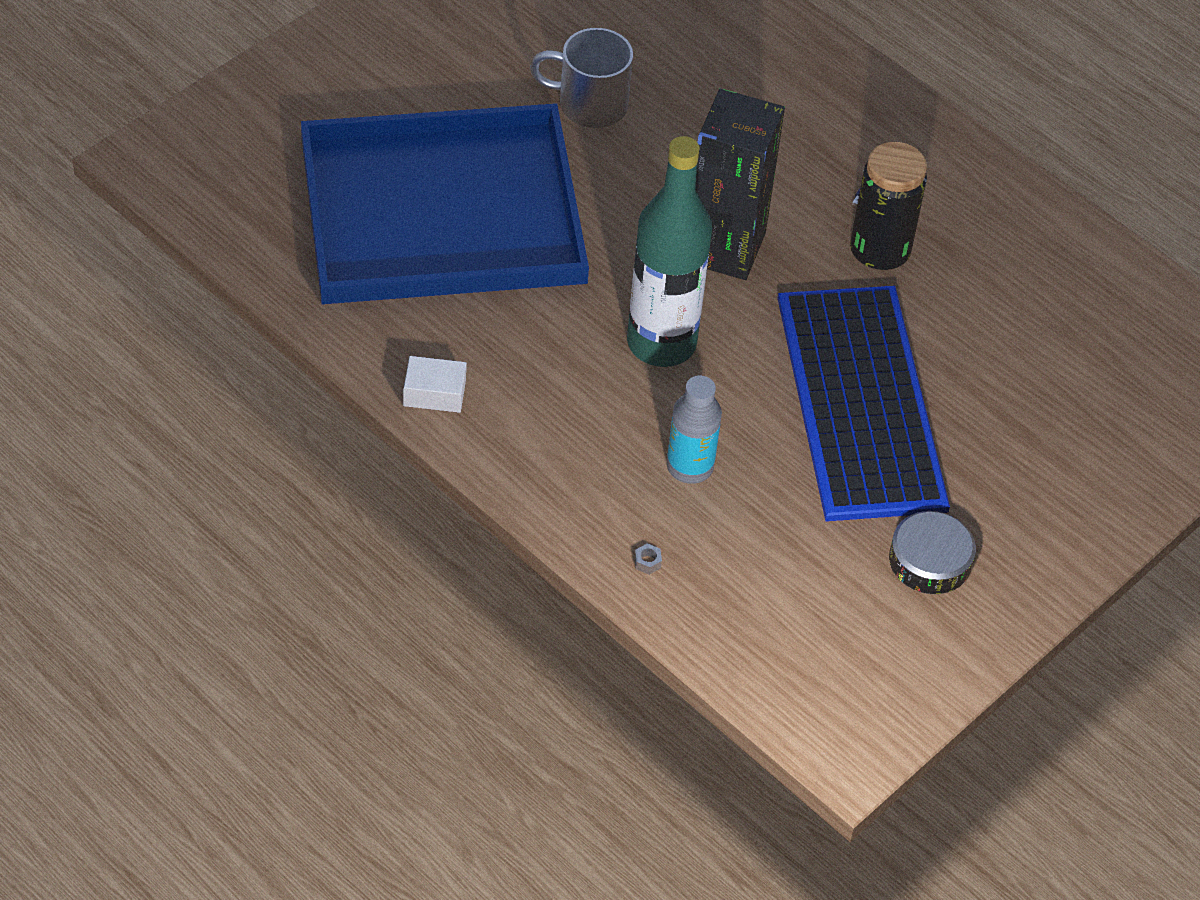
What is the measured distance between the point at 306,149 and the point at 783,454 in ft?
2.12

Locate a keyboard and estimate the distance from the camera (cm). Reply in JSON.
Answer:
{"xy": [862, 404], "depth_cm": 308.3}

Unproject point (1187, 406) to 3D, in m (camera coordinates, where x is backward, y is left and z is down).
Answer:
(-3.128, -0.630, -0.047)

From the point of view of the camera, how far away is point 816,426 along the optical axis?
3.06 meters

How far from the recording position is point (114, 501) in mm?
3759

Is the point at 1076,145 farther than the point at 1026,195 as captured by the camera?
Yes

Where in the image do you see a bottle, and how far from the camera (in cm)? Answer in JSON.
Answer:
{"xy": [670, 265], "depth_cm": 298.9}

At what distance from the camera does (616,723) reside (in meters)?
3.60

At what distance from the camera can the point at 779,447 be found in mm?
3063

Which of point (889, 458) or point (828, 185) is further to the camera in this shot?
point (828, 185)

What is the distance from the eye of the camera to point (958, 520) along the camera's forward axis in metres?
2.98

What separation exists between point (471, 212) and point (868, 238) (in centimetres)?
44.0

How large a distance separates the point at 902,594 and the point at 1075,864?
2.330 feet

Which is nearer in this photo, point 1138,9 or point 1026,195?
point 1026,195

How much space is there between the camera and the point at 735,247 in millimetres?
3164

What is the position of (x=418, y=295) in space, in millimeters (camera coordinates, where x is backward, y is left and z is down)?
(-3158, 196, -167)

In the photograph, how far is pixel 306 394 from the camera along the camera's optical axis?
3883 millimetres

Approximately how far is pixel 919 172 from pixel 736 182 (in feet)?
0.66

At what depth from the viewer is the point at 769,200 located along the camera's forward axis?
10.465 feet
